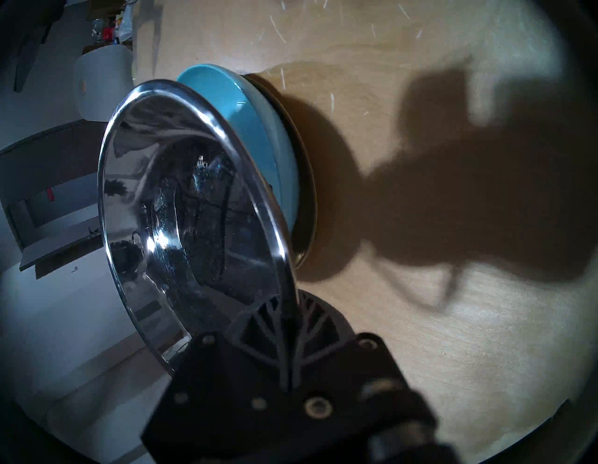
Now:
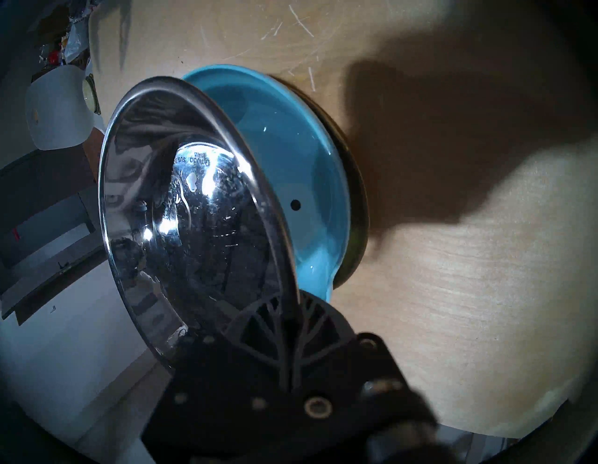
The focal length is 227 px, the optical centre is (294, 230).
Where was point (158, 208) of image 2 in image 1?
moved
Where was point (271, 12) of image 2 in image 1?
[257, 21]
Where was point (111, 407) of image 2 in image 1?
[107, 370]
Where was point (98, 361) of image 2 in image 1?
[106, 324]
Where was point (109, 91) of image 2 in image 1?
[144, 77]
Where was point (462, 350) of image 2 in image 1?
[409, 358]
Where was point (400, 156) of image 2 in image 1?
[346, 149]
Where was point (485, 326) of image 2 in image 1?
[430, 335]
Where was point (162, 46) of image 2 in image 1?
[184, 44]
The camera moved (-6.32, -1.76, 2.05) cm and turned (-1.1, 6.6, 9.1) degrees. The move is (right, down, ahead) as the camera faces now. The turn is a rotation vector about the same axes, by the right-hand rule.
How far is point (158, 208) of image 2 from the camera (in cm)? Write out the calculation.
In image 1: it moved, so can't triangulate
Depth: about 18.5 cm
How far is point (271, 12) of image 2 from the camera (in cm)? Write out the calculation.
In image 1: (257, 21)
Lens distortion: too large to triangulate
Depth: about 14.2 cm
